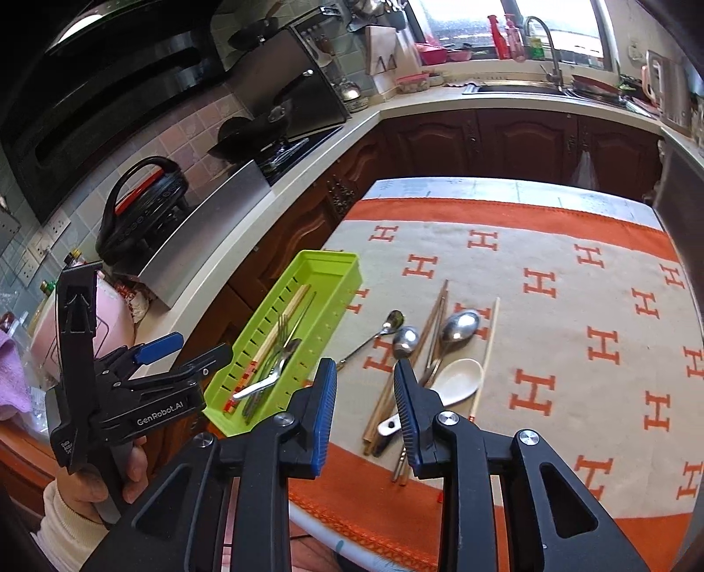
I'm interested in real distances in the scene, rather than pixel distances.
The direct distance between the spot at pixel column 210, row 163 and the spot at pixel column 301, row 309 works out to 878 mm.
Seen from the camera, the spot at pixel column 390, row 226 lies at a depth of 477 mm.
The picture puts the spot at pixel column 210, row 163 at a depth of 846 mm.
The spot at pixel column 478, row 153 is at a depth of 803 mm.
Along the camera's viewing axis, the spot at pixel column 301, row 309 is 415 mm out.
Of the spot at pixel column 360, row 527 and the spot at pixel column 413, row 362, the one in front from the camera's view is the spot at pixel column 360, row 527.
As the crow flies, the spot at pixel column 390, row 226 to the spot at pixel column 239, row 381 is 365 mm.
